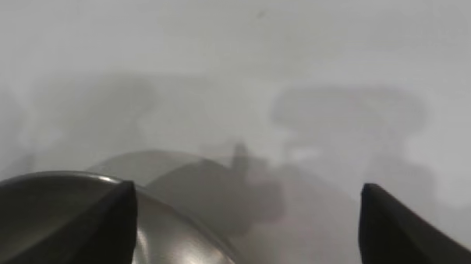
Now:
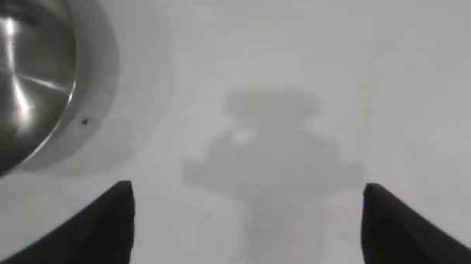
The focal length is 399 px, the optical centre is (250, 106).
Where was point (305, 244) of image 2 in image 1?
out of view
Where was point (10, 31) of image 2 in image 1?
out of view
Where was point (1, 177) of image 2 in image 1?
out of view
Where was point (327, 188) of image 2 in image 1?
out of view
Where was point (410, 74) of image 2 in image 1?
out of view
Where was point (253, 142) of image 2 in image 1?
out of view
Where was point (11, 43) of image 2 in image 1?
out of view
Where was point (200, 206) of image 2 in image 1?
out of view
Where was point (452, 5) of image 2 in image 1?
out of view
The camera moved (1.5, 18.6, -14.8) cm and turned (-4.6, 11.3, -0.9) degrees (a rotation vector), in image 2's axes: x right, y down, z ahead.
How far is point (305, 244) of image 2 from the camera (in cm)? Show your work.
Match in image 1: out of view, so can't triangulate
Estimated depth ≈ 39.6 cm
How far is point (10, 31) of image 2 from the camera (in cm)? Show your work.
Match in image 1: out of view, so can't triangulate
Estimated depth ≈ 41.7 cm
